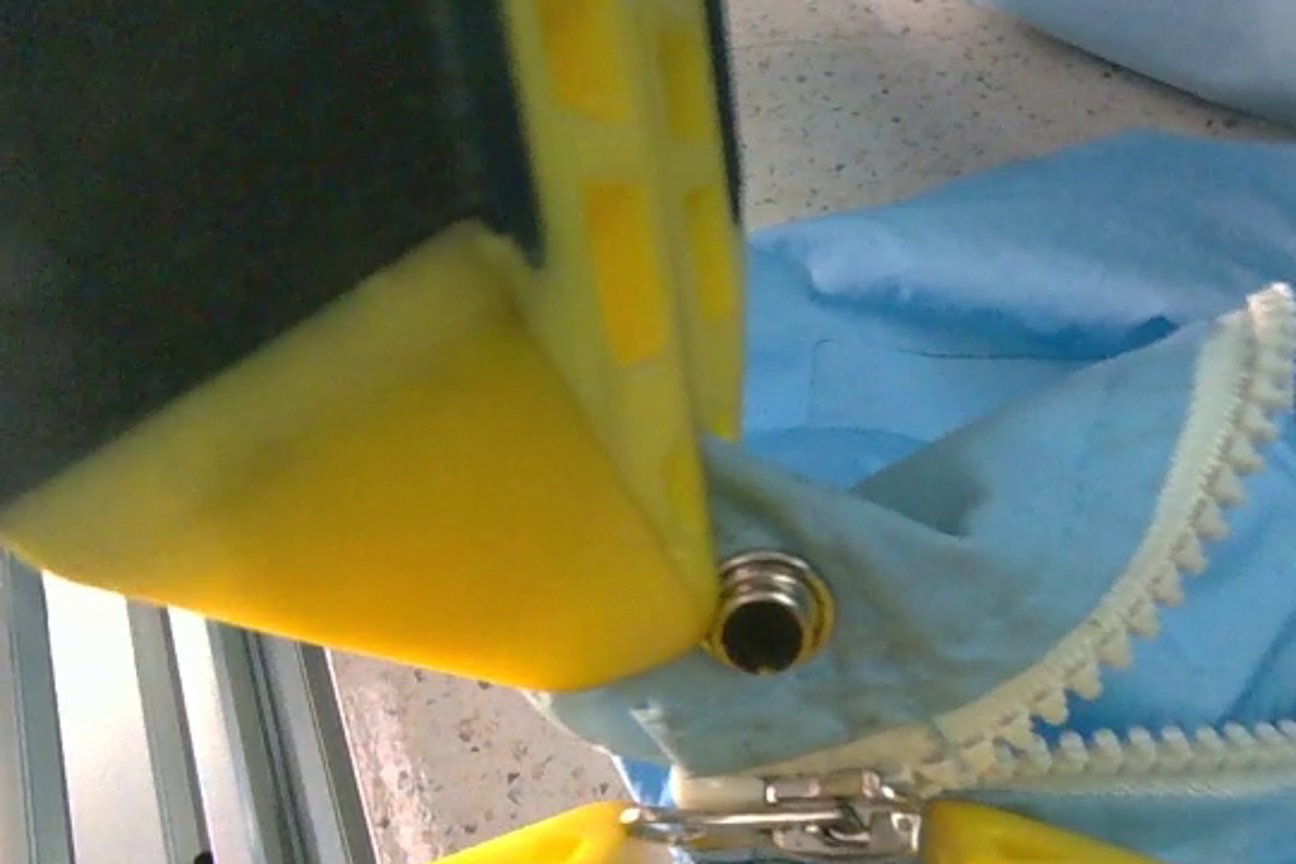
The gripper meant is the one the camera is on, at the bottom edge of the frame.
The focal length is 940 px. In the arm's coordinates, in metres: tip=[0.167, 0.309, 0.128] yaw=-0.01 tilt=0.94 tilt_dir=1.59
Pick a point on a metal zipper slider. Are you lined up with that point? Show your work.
Metal zipper slider: pixel (791, 822)
Going straight down, the gripper lands at: (783, 850)
Offset right in the picture ≈ 0.001 m
Offset up in the picture ≈ 0.001 m
Picture right, in the arm's axes = (cos(yaw), sin(yaw)) = (cos(-0.01), sin(-0.01)) = (1.000, -0.010)
Picture up, in the arm's axes = (-sin(yaw), cos(yaw)) = (0.010, 1.000)
Move = offset right × picture right + offset up × picture up = 0.001 × (1.000, -0.010) + 0.001 × (0.010, 1.000) = (0.001, 0.001) m
Goal = tip + move = (0.167, 0.309) + (0.001, 0.001) = (0.168, 0.310) m
Distance to move = √(0.001² + 0.001²) = 0.001 m
Lined up (within 0.02 m)? 0.001 < 0.02, so yes
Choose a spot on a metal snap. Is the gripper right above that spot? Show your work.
Metal snap: pixel (767, 613)
Going straight down, the gripper lands at: (783, 850)
Offset right in the picture ≈ 0.000 m
Offset up in the picture ≈ 0.013 m
Picture right, in the arm's axes = (cos(yaw), sin(yaw)) = (cos(-0.01), sin(-0.01)) = (1.000, -0.010)
Picture up, in the arm's axes = (-sin(yaw), cos(yaw)) = (0.010, 1.000)
Move = offset right × picture right + offset up × picture up = 0.000 × (1.000, -0.010) + 0.013 × (0.010, 1.000) = (0.000, 0.013) m
Goal = tip + move = (0.167, 0.309) + (0.000, 0.013) = (0.167, 0.322) m
Distance to move = √(0.000² + 0.013²) = 0.013 m
Lined up (within 0.02 m)? 0.013 < 0.02, so yes
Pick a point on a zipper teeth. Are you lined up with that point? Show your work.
Zipper teeth: pixel (1151, 613)
Going straight down, the gripper lands at: (783, 850)
Offset right in the picture ≈ 0.032 m
Offset up in the picture ≈ 0.016 m
Picture right, in the arm's axes = (cos(yaw), sin(yaw)) = (cos(-0.01), sin(-0.01)) = (1.000, -0.010)
Picture up, in the arm's axes = (-sin(yaw), cos(yaw)) = (0.010, 1.000)
Move = offset right × picture right + offset up × picture up = 0.032 × (1.000, -0.010) + 0.016 × (0.010, 1.000) = (0.032, 0.016) m
Goal = tip + move = (0.167, 0.309) + (0.032, 0.016) = (0.199, 0.325) m
Distance to move = √(0.032² + 0.016²) = 0.036 m
Lined up (within 0.02 m)? 0.036 ≥ 0.02, so no
